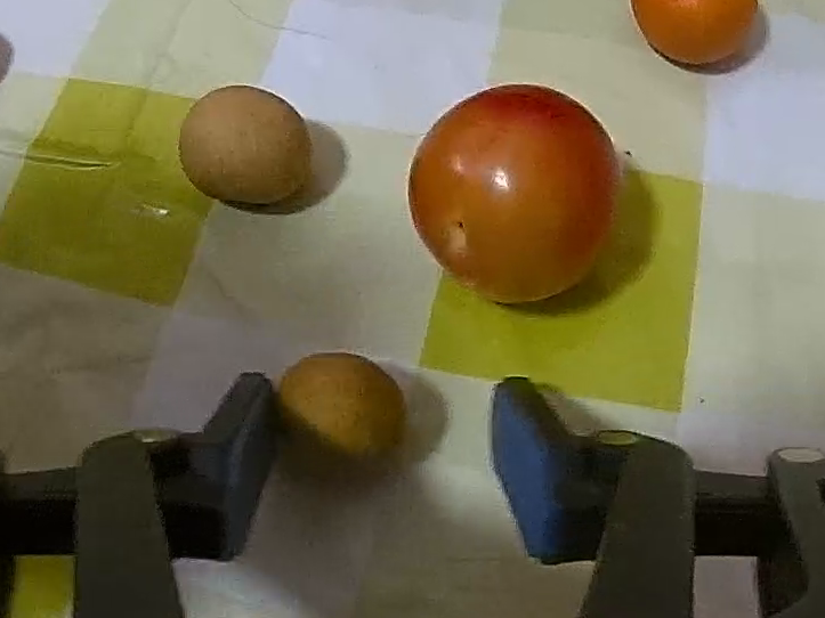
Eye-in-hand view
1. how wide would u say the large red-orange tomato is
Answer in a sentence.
I'd put it at 4.1 cm.
